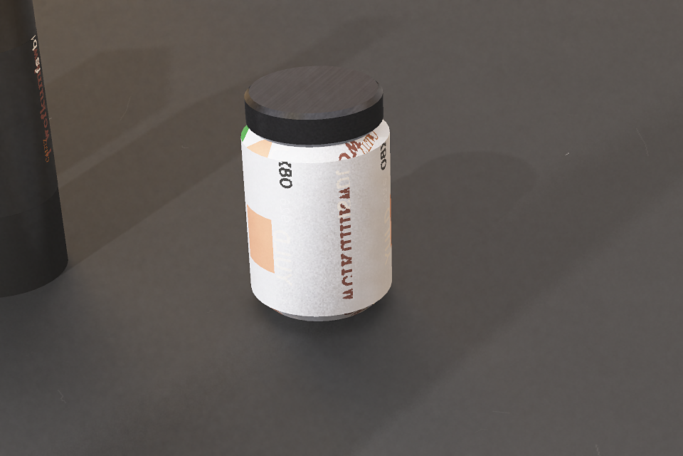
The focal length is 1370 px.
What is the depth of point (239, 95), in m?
0.842
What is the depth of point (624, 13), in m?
0.957
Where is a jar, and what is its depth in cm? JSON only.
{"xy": [317, 192], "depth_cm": 56.3}
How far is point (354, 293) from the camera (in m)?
0.589
